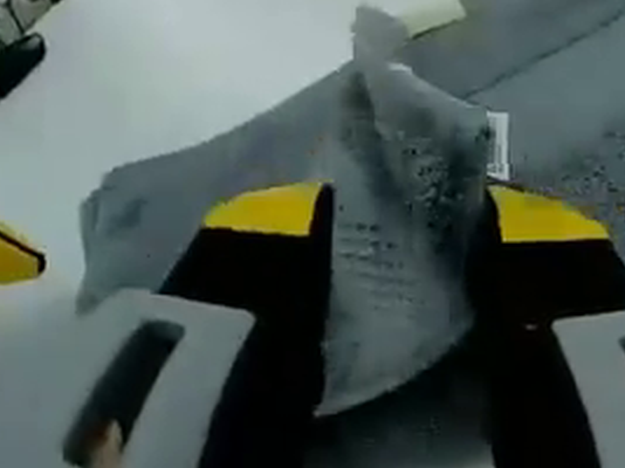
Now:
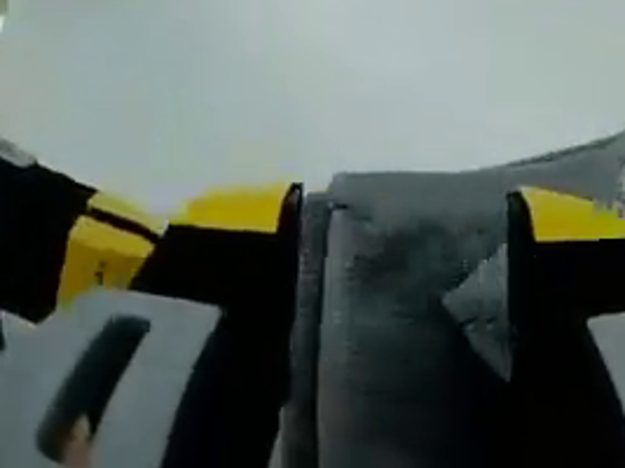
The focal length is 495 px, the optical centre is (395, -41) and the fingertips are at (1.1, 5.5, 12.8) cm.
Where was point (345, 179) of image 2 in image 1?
[113, 163]
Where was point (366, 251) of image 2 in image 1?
[116, 214]
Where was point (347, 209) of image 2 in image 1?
[110, 190]
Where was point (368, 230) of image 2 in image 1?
[119, 201]
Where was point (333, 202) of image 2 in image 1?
[103, 188]
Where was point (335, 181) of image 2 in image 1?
[109, 174]
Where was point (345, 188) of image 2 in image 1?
[111, 168]
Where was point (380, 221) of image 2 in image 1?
[127, 193]
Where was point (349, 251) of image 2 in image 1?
[107, 217]
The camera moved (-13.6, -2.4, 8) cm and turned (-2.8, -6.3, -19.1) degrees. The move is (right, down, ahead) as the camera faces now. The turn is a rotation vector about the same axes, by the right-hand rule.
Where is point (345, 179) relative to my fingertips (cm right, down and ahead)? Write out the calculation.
Same point in image 1: (113, 163)
Lens distortion: too large to triangulate
Estimated depth: about 15.9 cm
Right of the camera: about -1.8 cm
Down from the camera: about 7.6 cm
Offset = (right, down, depth) - fingertips = (-1.8, 7.6, 15.9) - (1.1, 5.5, 12.8) = (-2.9, 2.1, 3.1) cm
Between the fingers? no
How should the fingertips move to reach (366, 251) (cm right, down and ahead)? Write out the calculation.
Same point in image 1: (116, 214)
Lens distortion: too large to triangulate
Estimated depth: about 13.4 cm
Right of the camera: about -0.9 cm
Down from the camera: about 9.1 cm
Offset = (right, down, depth) - fingertips = (-0.9, 9.1, 13.4) - (1.1, 5.5, 12.8) = (-2.0, 3.6, 0.6) cm
Between the fingers? no
